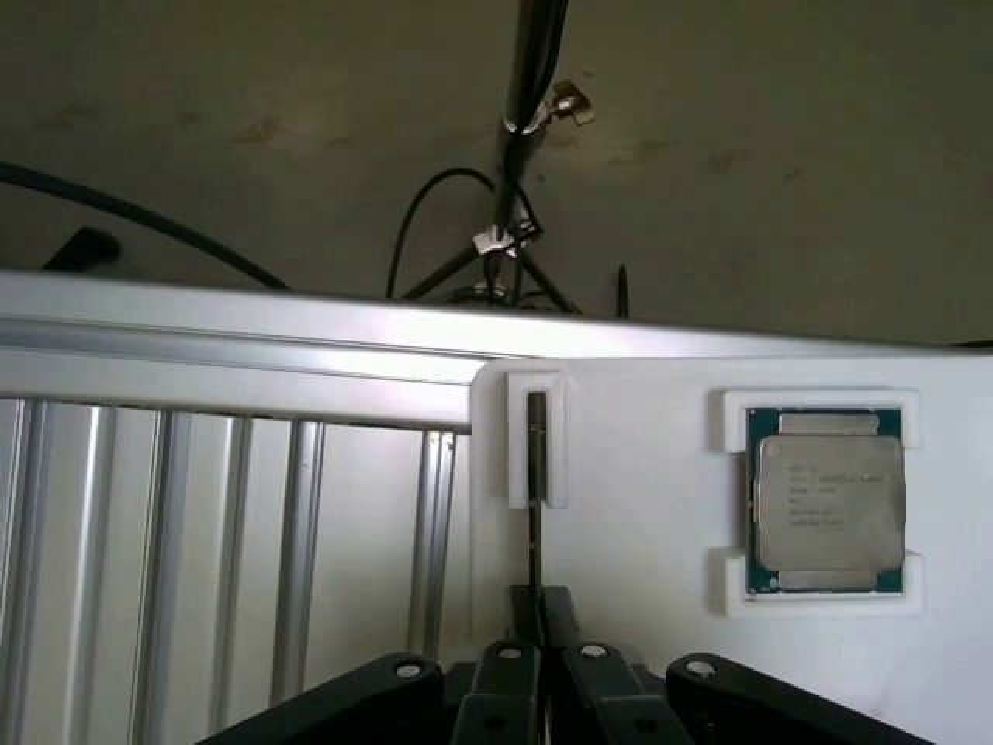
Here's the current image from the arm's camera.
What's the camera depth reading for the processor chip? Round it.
~6 inches

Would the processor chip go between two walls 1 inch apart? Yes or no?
no

